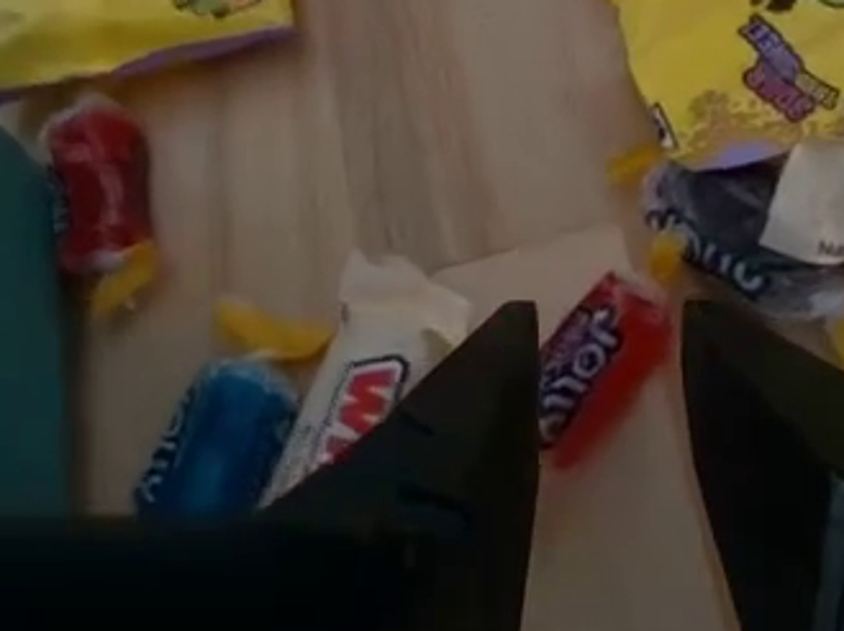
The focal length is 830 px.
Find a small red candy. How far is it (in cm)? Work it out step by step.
Pixel: (593, 355)
Edges: (552, 336), (633, 399)
Span in pixels = √((633 - 552)² + (399 - 336)²) = 103 px
Real span ≈ 1.6 cm
Distance from the camera = focal length · real span / span in pixels = 830 · 1.6 / 103 = 12.9 cm
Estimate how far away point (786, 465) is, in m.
0.072
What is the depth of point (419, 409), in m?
0.074
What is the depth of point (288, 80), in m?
0.164
